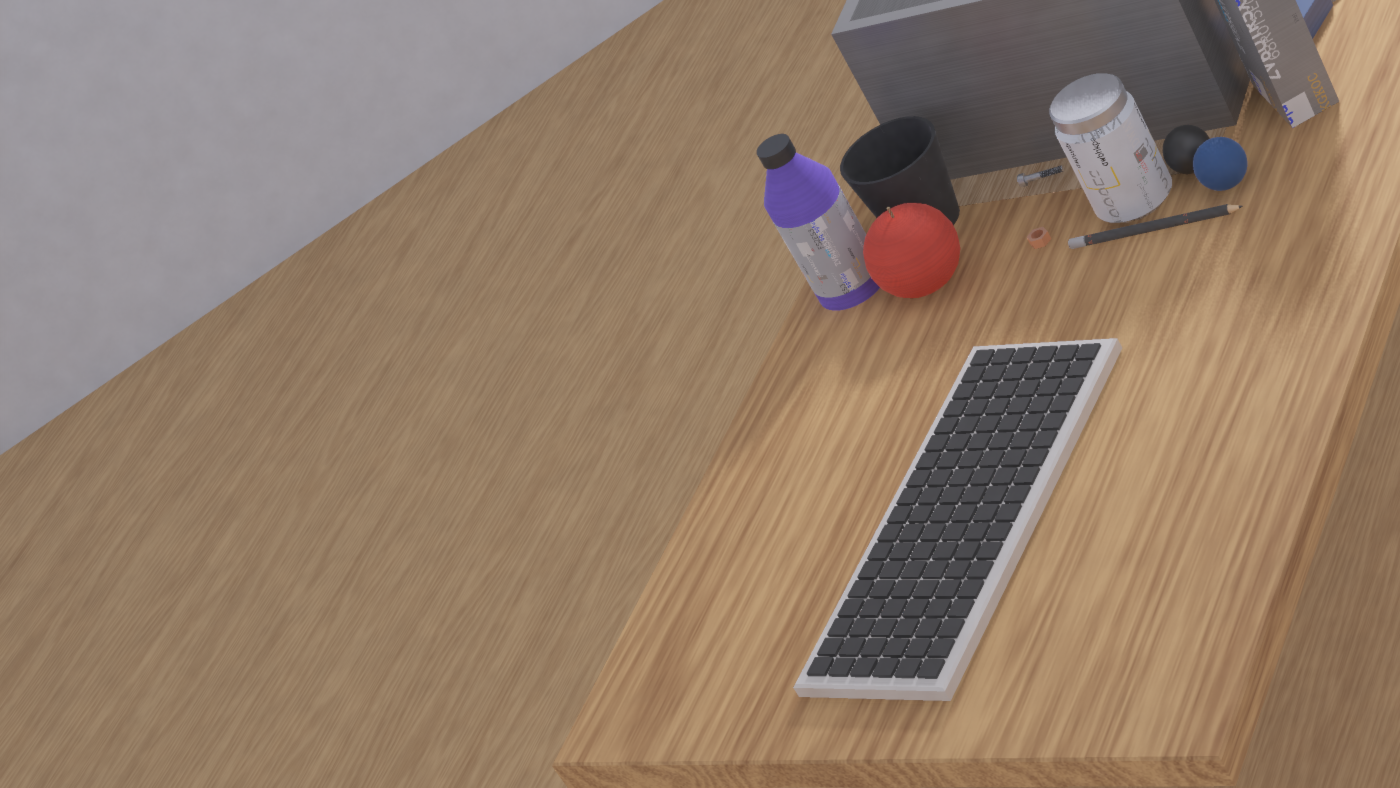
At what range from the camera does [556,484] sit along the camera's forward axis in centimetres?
415.3

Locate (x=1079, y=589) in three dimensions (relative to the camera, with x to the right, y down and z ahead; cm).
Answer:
(26.8, 13.8, 214.0)

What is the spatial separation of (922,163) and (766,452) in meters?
0.279

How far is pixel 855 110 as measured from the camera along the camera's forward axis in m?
4.528

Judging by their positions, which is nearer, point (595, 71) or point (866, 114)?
point (866, 114)

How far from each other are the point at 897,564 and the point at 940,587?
0.053 metres

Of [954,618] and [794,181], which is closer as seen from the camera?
[954,618]

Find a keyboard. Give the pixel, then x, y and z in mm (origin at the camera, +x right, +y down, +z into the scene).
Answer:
[959,523], at (191, 95, 2230)

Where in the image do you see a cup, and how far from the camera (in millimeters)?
(900, 167), 2588 millimeters

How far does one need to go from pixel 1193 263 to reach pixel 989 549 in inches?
12.84

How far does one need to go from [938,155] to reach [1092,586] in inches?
20.47

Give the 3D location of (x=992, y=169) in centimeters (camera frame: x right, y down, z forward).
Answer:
(25.0, -19.2, 259.2)

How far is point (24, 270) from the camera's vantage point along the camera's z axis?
4.867 meters

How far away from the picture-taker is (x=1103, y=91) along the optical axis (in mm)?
2398

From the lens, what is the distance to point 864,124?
448.6cm

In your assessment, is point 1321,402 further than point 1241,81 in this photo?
No

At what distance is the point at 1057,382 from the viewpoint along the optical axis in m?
2.302

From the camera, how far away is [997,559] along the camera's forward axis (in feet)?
7.164

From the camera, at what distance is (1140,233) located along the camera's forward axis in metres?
2.422
